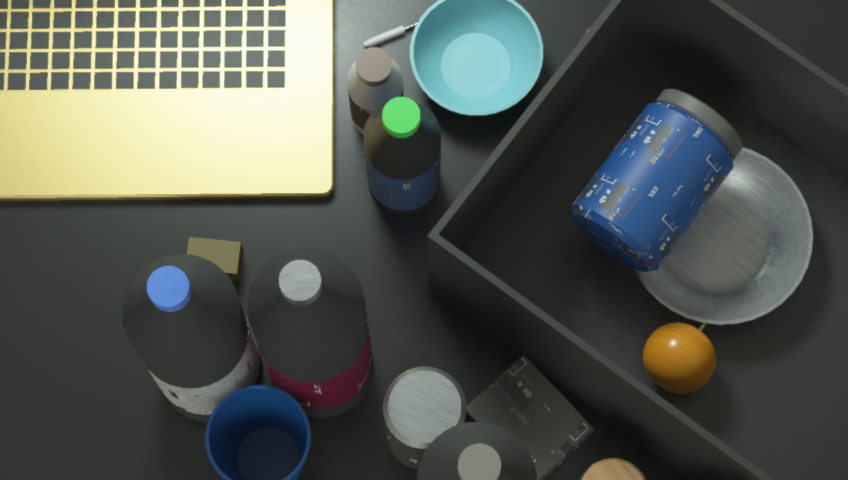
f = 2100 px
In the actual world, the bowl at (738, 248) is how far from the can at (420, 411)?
~0.34 metres.
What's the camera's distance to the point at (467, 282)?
~1.69 metres.
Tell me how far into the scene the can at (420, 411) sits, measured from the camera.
~1.66 metres.
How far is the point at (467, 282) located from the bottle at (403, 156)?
~0.11 metres.
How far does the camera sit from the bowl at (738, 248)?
~1.81 metres.
